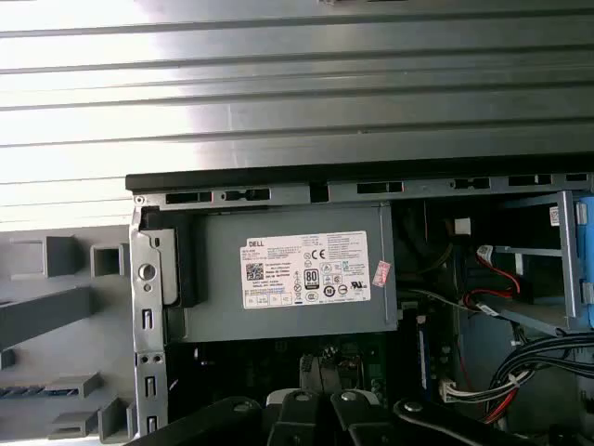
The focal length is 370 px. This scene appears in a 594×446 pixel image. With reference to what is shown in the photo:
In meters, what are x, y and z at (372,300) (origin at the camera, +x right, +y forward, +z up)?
(0.047, 0.224, -0.044)

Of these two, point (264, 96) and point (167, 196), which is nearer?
point (167, 196)

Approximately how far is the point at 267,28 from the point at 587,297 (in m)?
0.37

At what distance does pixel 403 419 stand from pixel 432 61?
0.39 meters

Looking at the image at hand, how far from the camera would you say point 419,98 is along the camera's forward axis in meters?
0.39

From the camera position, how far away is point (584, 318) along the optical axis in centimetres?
22.2

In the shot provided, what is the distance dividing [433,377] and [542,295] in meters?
0.12

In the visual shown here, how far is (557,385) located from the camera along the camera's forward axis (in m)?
0.39

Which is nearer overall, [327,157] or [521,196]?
[521,196]

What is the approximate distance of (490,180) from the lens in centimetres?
21.8

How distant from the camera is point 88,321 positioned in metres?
0.37

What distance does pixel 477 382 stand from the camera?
36.6 cm

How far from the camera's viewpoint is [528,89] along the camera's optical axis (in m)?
0.39

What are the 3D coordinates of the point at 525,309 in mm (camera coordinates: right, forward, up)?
(174, 276, -62)

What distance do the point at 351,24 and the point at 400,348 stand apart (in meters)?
0.34

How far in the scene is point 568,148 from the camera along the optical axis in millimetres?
386

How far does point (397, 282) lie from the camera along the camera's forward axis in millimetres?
366

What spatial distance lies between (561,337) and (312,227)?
0.23 m

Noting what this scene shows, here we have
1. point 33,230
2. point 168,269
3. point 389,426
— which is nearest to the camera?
point 389,426

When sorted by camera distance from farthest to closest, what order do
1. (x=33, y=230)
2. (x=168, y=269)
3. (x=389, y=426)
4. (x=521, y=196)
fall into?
(x=33, y=230) > (x=521, y=196) > (x=168, y=269) > (x=389, y=426)

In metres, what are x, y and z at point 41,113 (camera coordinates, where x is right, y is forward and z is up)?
(-0.265, 0.380, 0.119)

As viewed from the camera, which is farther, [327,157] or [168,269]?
[327,157]

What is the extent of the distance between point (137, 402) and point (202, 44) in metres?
0.34
